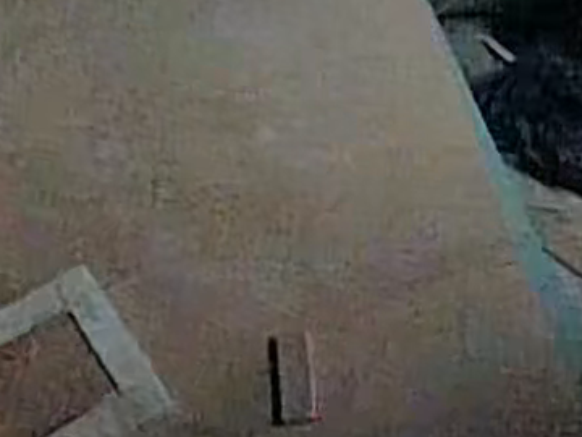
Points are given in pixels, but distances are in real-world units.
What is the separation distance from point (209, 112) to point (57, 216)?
108mm

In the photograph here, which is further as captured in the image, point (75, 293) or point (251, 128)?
point (251, 128)

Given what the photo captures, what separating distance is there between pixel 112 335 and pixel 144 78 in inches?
6.46

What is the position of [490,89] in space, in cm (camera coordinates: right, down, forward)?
(25.5, -16.4, 145.3)

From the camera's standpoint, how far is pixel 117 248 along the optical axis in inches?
24.71

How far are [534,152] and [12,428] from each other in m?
1.004

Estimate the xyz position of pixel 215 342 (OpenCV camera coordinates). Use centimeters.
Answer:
(-4.0, 6.5, 60.4)

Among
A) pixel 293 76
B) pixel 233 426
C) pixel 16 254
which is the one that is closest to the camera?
pixel 233 426

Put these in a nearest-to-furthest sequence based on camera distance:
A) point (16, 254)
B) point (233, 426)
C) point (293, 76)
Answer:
point (233, 426), point (16, 254), point (293, 76)

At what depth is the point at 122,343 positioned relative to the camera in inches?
23.50

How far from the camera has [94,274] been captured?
61.9 cm

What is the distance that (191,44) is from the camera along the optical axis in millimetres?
693

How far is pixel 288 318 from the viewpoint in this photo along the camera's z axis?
2.022 feet

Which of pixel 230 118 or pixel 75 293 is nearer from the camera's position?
pixel 75 293

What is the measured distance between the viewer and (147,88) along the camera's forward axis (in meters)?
0.676

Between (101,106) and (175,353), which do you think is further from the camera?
(101,106)

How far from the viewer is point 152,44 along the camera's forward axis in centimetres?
68.8

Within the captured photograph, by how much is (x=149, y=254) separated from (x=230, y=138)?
9.2 centimetres

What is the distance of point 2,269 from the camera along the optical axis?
63.9cm

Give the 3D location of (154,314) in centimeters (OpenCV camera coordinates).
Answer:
(-7.2, 5.1, 60.8)

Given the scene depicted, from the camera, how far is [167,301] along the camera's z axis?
612 millimetres

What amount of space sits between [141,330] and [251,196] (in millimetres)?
106
